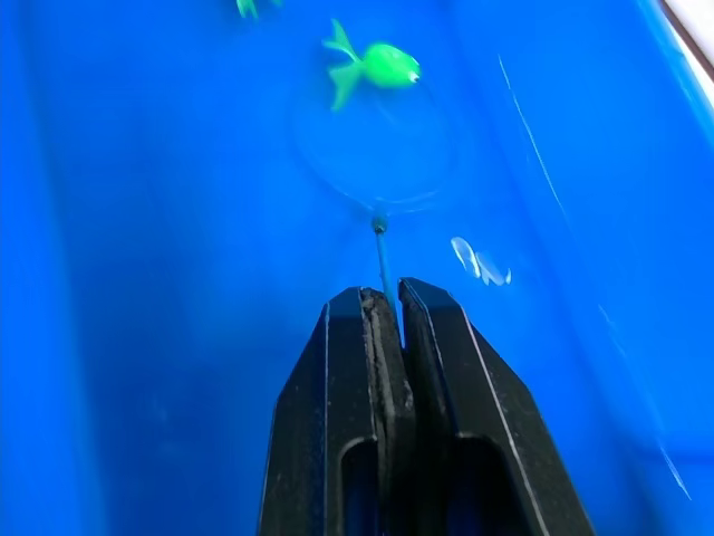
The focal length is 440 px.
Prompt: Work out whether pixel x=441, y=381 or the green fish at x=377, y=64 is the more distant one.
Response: green fish at x=377, y=64

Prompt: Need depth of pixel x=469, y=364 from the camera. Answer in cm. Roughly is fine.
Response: 6

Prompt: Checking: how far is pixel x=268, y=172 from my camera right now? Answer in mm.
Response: 143

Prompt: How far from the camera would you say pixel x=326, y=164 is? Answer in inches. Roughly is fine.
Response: 6

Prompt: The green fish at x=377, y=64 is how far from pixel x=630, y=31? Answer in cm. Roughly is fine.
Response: 8

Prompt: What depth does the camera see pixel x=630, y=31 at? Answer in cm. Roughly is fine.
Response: 13

